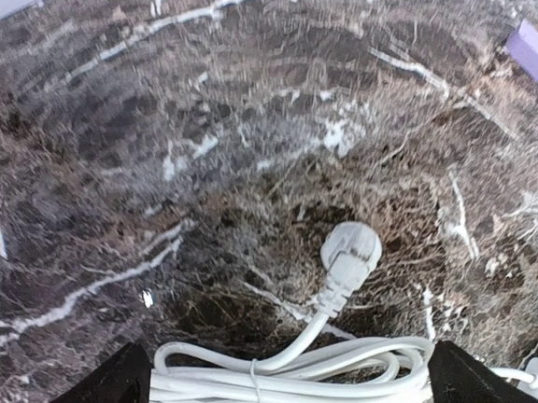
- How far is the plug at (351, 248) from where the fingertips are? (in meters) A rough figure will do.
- 0.08 m
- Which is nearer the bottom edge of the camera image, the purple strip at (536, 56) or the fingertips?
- the fingertips
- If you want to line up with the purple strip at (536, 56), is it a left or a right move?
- right
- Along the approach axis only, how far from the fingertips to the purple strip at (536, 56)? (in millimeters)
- 243 mm
